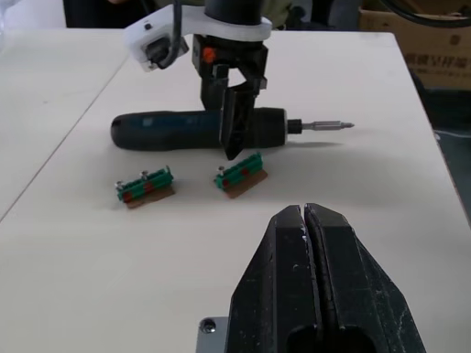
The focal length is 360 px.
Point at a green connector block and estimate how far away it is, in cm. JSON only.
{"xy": [252, 165], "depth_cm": 32.6}
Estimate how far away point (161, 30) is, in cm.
27.3
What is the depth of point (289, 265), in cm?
6.7
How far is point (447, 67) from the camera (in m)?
1.182
